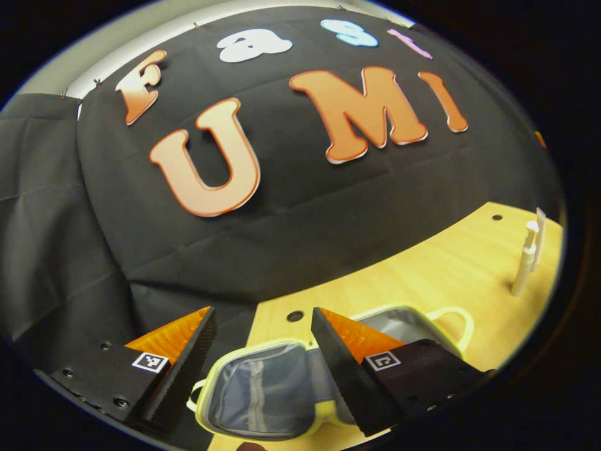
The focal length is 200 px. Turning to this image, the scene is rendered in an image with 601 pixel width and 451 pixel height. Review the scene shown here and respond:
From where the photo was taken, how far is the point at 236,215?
538 millimetres

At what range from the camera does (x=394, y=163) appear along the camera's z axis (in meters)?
0.571

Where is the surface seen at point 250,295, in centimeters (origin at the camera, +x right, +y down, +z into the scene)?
(-16.7, 28.0, 64.2)

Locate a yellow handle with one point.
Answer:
(454, 322)

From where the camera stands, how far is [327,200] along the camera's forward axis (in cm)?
56.4

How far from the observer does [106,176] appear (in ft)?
1.330

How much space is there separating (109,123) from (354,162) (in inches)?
33.30

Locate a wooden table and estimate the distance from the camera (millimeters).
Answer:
(426,269), 570 millimeters

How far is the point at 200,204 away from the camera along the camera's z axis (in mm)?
496

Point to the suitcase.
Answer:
(263, 391)

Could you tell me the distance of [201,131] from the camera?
1.461 ft

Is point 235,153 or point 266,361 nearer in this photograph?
point 266,361

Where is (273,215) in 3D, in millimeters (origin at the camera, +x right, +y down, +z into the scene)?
(-73, -33, 551)

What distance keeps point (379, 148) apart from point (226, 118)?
1.474 ft

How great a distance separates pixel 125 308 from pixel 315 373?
0.633m

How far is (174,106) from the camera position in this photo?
40.2cm

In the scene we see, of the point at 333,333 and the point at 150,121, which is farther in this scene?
the point at 150,121

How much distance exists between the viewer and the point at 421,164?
59.5 centimetres

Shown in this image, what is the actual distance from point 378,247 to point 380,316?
324mm
